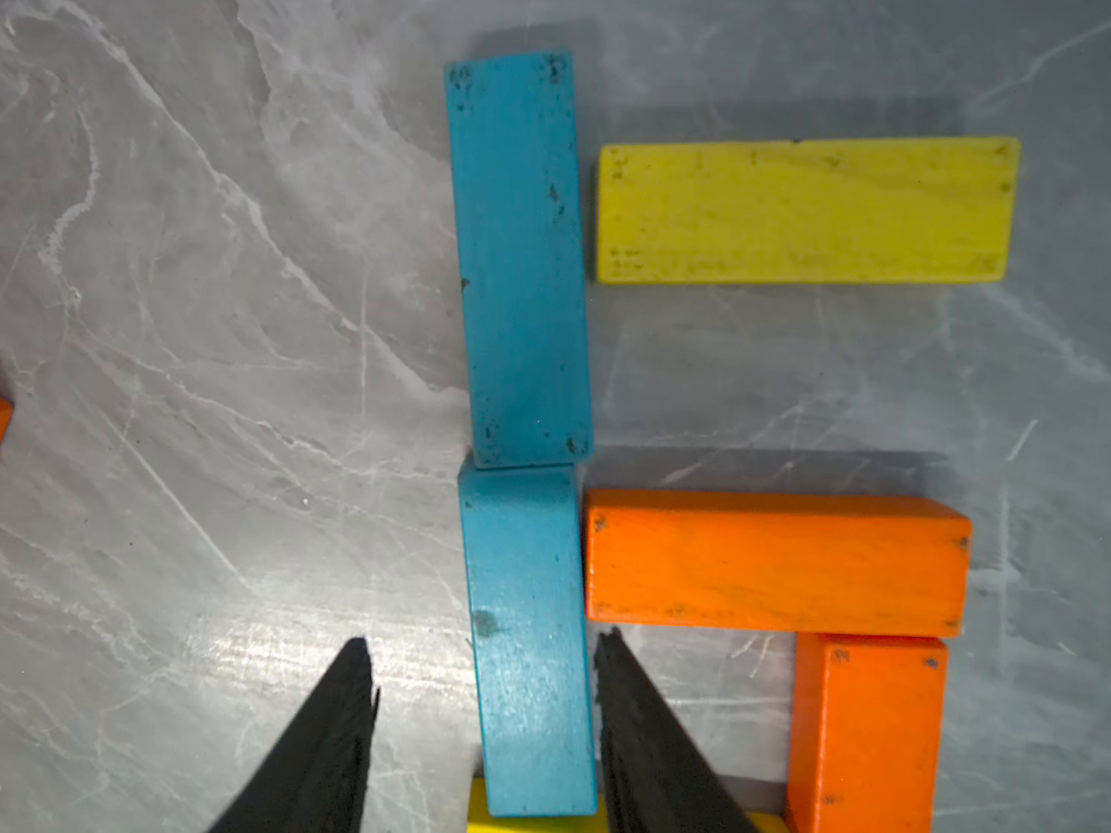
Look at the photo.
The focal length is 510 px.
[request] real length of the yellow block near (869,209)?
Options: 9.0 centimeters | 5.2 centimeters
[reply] 9.0 centimeters
